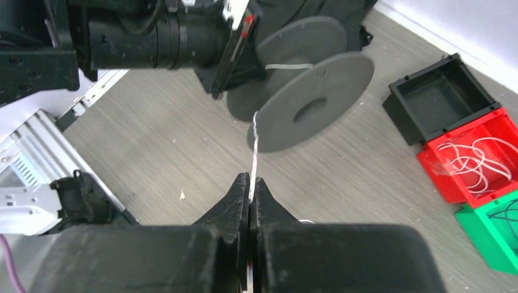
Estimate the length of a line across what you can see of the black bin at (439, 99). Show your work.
Physical size: about 16.5 cm
Edge pixels: (393, 120), (476, 80)
Apparent size = sqrt((476 - 393)^2 + (120 - 80)^2) = 92 px
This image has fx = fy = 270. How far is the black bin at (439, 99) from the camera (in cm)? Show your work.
Distance from the camera = focal length * physical size / apparent size = 270 * 16.5 / 92 = 48.4 cm
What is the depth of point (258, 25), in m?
0.246
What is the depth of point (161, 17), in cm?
21.2
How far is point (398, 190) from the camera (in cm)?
49.9
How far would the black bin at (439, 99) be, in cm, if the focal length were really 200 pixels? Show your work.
Distance from the camera = focal length * physical size / apparent size = 200 * 16.5 / 92 = 35.9 cm
